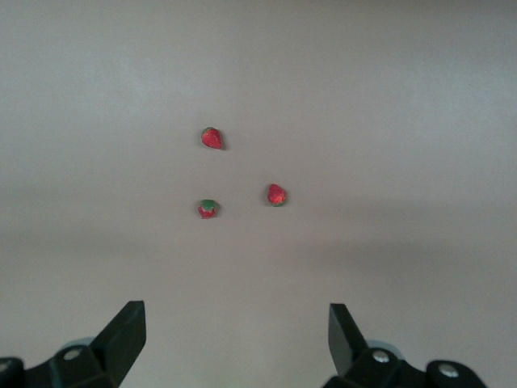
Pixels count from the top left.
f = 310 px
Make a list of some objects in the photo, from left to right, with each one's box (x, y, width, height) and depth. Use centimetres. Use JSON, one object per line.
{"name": "red strawberry", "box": [198, 200, 20, 19], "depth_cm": 54.7}
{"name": "red strawberry", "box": [201, 127, 22, 23], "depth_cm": 51.3}
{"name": "red strawberry", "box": [267, 183, 20, 24], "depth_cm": 53.3}

